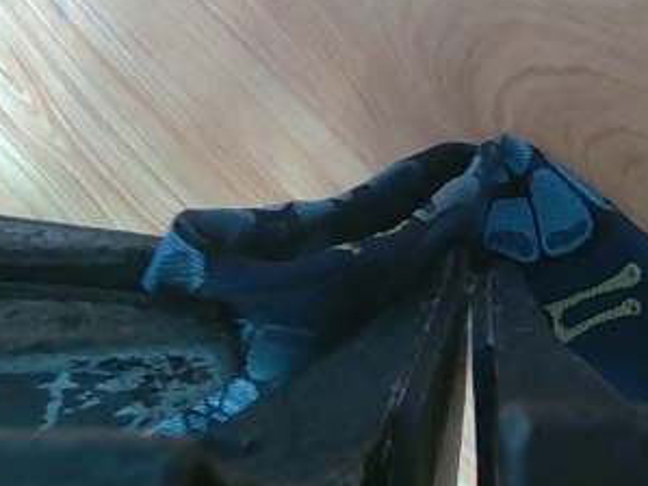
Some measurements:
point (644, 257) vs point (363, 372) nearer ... Point (363, 372)
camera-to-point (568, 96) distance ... 14 cm
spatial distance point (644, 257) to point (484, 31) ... 4 cm
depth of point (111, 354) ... 10 cm
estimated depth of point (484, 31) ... 14 cm
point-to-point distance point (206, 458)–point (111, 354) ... 6 cm
